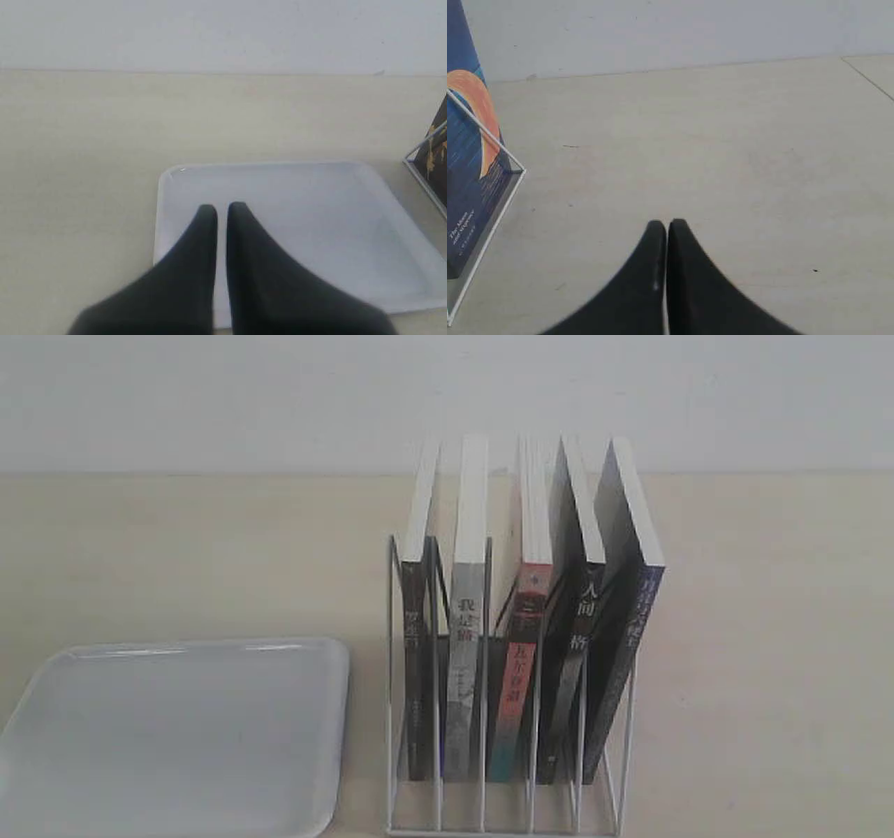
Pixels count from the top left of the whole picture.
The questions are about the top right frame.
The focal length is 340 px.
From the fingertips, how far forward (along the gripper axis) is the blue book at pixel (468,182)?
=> Roughly 20 centimetres.
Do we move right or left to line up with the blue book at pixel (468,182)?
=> Left.
